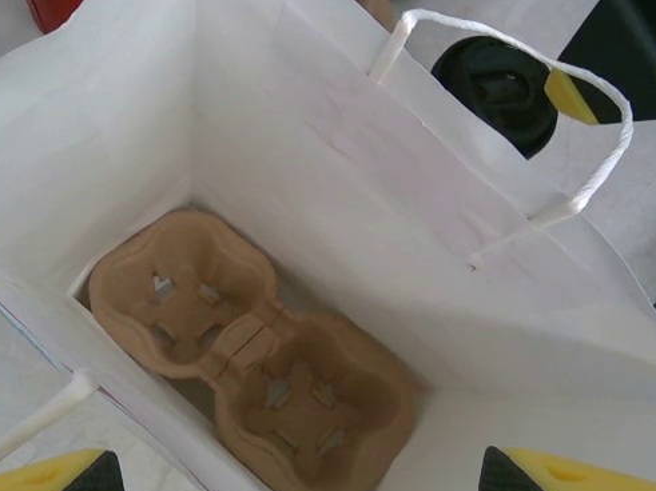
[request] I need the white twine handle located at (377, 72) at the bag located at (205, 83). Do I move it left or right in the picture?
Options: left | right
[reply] left
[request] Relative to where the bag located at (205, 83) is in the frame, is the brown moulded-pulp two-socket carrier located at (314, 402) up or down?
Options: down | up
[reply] down
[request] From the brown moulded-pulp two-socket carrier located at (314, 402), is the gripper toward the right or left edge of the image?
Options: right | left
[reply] left
